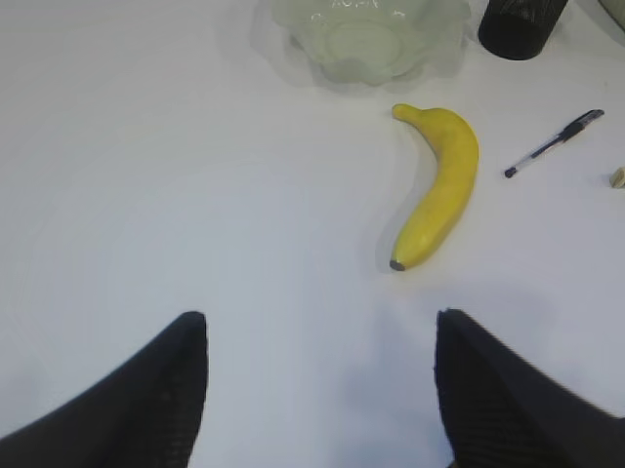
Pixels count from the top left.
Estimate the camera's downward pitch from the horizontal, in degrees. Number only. 60
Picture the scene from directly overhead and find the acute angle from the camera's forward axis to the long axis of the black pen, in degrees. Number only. 49
